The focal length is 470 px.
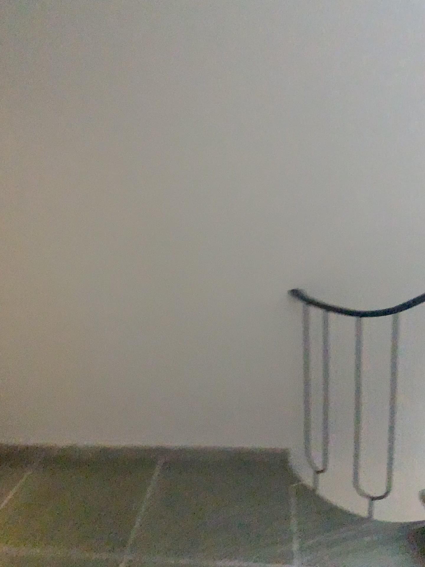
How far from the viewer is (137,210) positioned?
230cm

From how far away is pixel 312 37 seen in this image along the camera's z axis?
2045 millimetres

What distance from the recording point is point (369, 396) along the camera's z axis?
7.72ft

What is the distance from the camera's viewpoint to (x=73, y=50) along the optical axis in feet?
7.15

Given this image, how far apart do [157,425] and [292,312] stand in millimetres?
959

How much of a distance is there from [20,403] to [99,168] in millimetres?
1369

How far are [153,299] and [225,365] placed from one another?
50 centimetres

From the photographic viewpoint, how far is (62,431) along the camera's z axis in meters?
2.62

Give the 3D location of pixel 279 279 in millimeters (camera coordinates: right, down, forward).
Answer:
(327, 9, 2289)

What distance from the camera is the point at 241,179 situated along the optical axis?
2213mm

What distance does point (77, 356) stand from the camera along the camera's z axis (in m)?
2.51

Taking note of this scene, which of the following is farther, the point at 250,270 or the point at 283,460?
the point at 283,460

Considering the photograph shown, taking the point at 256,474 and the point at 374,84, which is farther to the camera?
the point at 256,474

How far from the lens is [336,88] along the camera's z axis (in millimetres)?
2074

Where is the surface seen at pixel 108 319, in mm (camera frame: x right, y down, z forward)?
(-534, 216, 2441)

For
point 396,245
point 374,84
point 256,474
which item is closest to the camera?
point 374,84

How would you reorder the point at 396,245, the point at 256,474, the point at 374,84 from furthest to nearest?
the point at 256,474 → the point at 396,245 → the point at 374,84

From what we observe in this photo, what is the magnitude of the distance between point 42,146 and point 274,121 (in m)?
1.12

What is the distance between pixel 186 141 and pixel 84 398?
1.46 metres

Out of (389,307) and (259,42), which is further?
(389,307)

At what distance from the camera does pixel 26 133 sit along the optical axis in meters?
2.29

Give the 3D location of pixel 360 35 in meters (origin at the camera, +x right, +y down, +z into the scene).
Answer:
(0.64, -1.03, 2.02)

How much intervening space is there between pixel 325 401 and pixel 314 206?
98 centimetres
